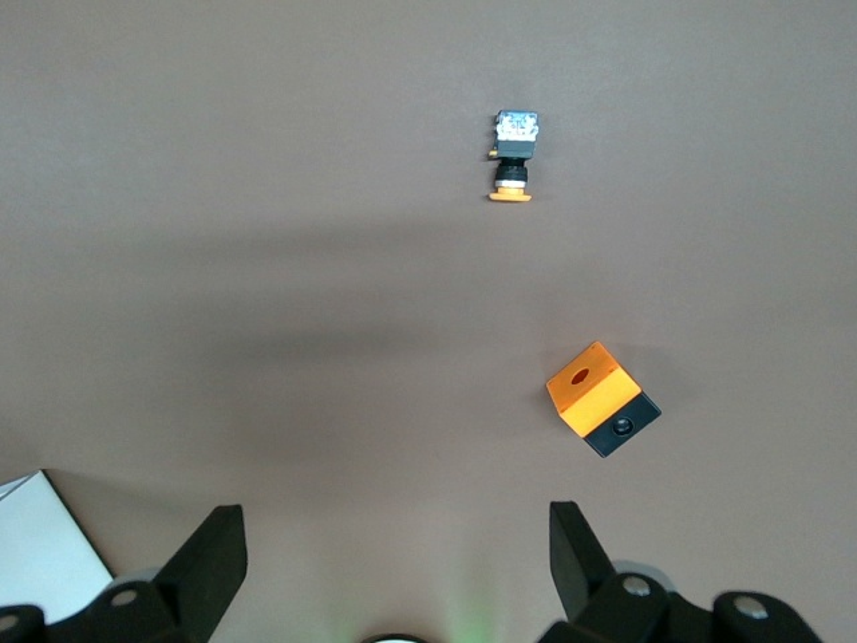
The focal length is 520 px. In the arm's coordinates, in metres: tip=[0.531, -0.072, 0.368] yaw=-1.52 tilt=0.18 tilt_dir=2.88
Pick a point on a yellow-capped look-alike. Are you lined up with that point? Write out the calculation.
Yellow-capped look-alike: at (510, 162)
Where the gripper would land: (437, 278)
Error right in the picture ≈ 0.068 m
Error up in the picture ≈ 0.111 m
Picture right, in the arm's axes = (cos(yaw), sin(yaw)) = (cos(-1.52), sin(-1.52)) = (0.051, -0.999)
Picture up, in the arm's axes = (-sin(yaw), cos(yaw)) = (0.999, 0.051)
Move = error right × picture right + error up × picture up = 0.068 × (0.051, -0.999) + 0.111 × (0.999, 0.051) = (0.114, -0.062) m
Goal = tip + move = (0.531, -0.072) + (0.114, -0.062) = (0.645, -0.134) m
Distance to move = √(0.114² + (-0.062)²) = 0.130 m
Lined up (within 0.02 m)? 0.130 ≥ 0.02, so no
